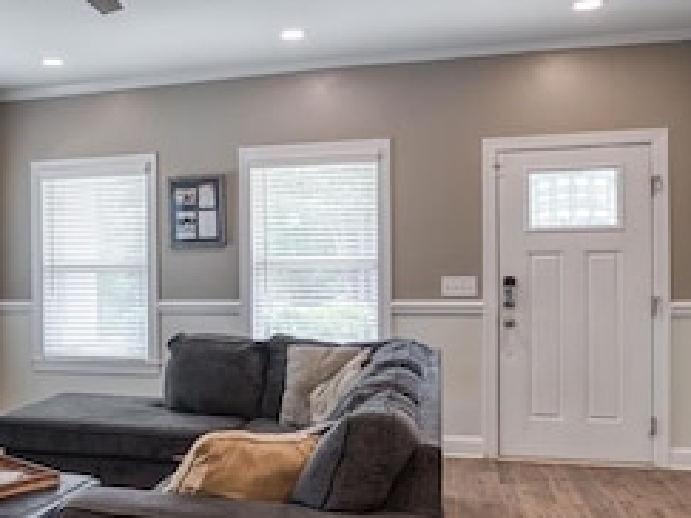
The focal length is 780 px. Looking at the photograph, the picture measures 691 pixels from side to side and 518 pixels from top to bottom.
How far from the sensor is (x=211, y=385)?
427 cm

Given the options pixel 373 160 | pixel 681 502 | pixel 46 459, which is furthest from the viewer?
pixel 373 160

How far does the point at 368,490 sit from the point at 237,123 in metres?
4.08

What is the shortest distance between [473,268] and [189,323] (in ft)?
6.51

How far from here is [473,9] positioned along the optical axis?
4737 millimetres

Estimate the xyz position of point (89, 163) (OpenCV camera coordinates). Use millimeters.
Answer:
(-1966, -731, 5717)

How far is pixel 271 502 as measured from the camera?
6.68 feet

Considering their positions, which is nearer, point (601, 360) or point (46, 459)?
point (46, 459)

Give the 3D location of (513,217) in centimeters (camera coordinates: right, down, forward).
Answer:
(99, -25, 542)

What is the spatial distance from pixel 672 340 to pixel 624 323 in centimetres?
29

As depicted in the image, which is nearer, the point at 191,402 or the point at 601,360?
the point at 191,402

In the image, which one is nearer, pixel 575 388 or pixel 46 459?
pixel 46 459

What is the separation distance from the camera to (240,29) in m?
4.78

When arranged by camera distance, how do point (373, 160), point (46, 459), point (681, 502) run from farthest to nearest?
1. point (373, 160)
2. point (681, 502)
3. point (46, 459)

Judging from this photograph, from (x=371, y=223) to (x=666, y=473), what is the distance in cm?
231

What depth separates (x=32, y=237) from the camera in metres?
5.76

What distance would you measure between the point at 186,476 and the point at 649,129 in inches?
166

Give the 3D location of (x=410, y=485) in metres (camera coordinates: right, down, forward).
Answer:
(0.14, 0.57, 2.03)

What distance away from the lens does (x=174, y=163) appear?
5.68 m

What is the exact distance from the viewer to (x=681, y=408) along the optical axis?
5354 millimetres

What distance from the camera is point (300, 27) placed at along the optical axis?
15.8 ft

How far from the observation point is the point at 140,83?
5.72m

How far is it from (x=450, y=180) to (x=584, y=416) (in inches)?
67.1
